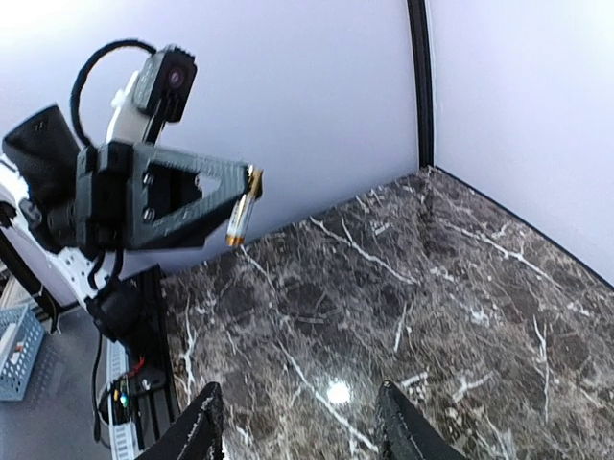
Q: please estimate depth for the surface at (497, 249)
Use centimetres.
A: 52.7 centimetres
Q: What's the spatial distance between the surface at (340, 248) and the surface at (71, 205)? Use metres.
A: 0.485 metres
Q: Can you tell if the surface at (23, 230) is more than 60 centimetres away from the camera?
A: no
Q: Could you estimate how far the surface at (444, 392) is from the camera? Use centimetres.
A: 36.3 centimetres
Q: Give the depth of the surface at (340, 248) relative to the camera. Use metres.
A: 0.622 metres
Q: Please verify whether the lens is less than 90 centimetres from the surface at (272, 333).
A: yes
